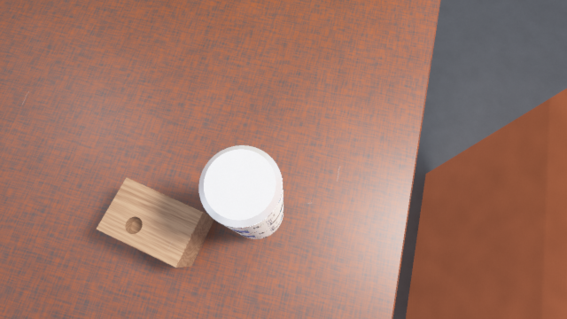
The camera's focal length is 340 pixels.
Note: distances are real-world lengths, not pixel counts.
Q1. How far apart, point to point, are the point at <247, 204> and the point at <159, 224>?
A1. roughly 120 mm

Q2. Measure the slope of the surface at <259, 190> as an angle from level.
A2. roughly 0 deg

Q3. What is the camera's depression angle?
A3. roughly 74 deg

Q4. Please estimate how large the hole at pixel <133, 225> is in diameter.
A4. roughly 15 mm

